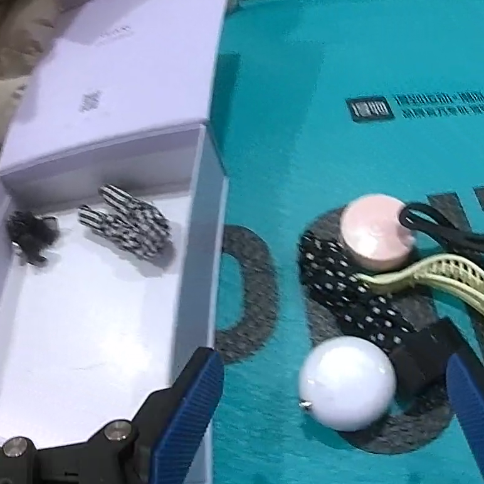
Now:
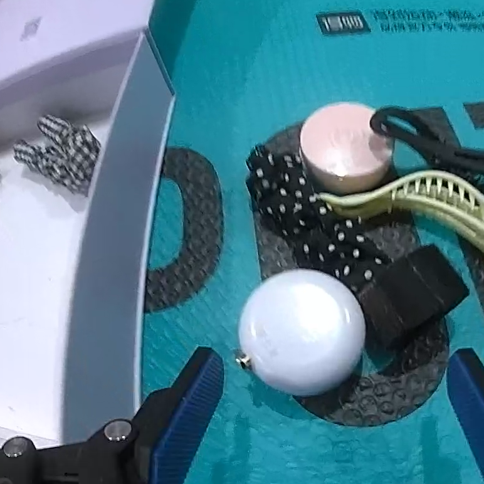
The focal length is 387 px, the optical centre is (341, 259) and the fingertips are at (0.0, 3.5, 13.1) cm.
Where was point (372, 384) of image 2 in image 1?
[398, 422]
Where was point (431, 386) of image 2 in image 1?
[444, 423]
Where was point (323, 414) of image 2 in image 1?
[360, 445]
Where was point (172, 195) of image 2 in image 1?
[232, 268]
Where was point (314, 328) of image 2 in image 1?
[354, 379]
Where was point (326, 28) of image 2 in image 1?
[355, 114]
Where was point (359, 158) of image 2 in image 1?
[389, 244]
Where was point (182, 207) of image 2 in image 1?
[241, 279]
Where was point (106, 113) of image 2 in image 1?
[167, 188]
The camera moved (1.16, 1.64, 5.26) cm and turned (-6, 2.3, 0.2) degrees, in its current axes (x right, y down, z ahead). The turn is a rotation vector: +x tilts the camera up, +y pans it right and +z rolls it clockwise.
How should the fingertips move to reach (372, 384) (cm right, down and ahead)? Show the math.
In image 1: (398, 422)
Lens distortion: too large to triangulate
Depth by eye ≈ 17.2 cm
Right of the camera ≈ 1.5 cm
Down from the camera ≈ 5.8 cm
From the fingertips = (right, down, depth) - fingertips = (1.5, 5.8, 17.2) - (0.0, 3.5, 13.1) = (1.5, 2.3, 4.1) cm
Would closing now pinch that exact spot? no
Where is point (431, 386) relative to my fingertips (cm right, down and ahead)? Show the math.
In image 1: (444, 423)
Lens distortion: too large to triangulate
Depth by eye ≈ 16.8 cm
Right of the camera ≈ 4.2 cm
Down from the camera ≈ 5.9 cm
From the fingertips = (right, down, depth) - fingertips = (4.2, 5.9, 16.8) - (0.0, 3.5, 13.1) = (4.2, 2.4, 3.7) cm
Would closing now pinch that exact spot? no
